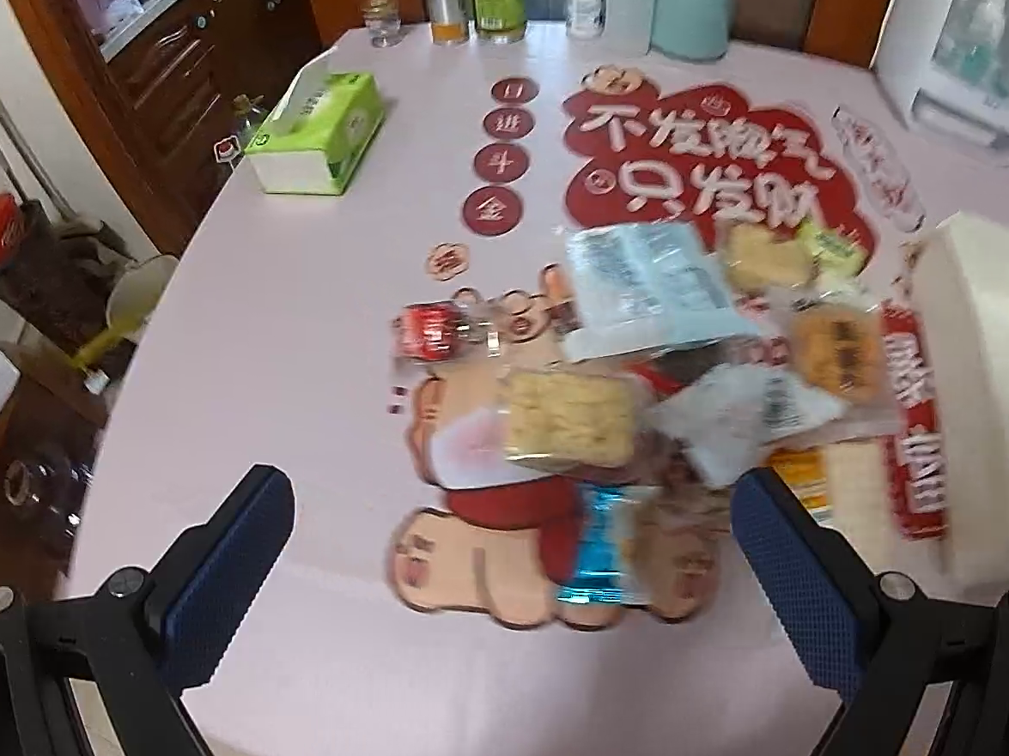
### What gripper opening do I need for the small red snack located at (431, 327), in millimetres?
About 44 mm.

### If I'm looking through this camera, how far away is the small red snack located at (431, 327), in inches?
About 14.2 in.

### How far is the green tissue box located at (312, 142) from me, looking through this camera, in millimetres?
About 439 mm.

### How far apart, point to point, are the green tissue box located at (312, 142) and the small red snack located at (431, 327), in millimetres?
About 224 mm.

